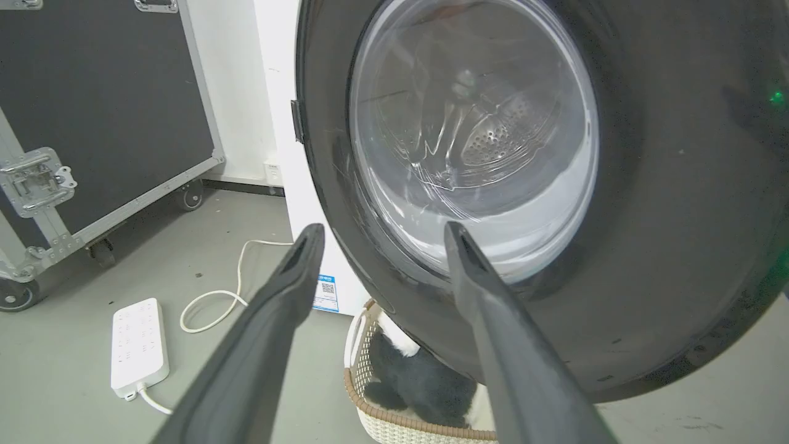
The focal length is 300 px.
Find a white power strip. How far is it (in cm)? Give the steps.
Location: (140, 365)
Opposite edges: (111, 352), (165, 345)
Apparent span = √((165 − 111)² + (352 − 345)²) = 54 px
Actual span ≈ 11.4 cm
Depth = focal length × actual span ÷ apparent span = 300 × 11.4 ÷ 54 = 63.3 cm
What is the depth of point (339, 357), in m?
0.625
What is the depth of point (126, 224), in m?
1.084
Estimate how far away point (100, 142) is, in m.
0.754
